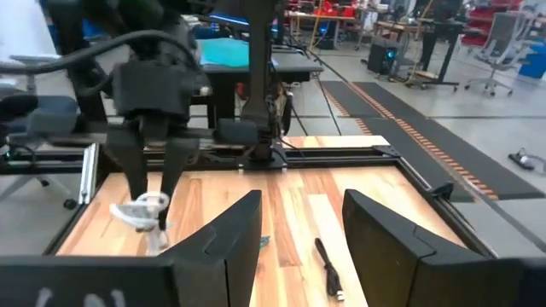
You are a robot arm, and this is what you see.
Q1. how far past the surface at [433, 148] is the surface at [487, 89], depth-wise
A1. Roughly 1.8 m

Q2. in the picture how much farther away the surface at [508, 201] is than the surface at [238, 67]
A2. Roughly 1.0 m

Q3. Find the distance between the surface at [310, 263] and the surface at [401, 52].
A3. Roughly 5.1 m

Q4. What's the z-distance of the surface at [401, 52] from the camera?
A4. Roughly 4.7 m

